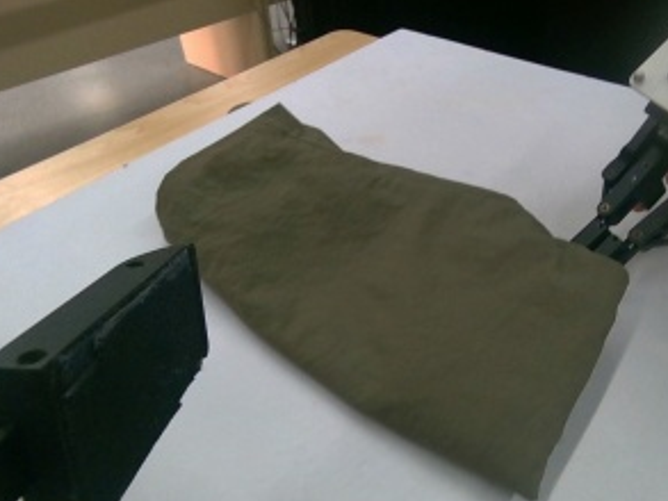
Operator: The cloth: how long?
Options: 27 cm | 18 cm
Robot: 27 cm
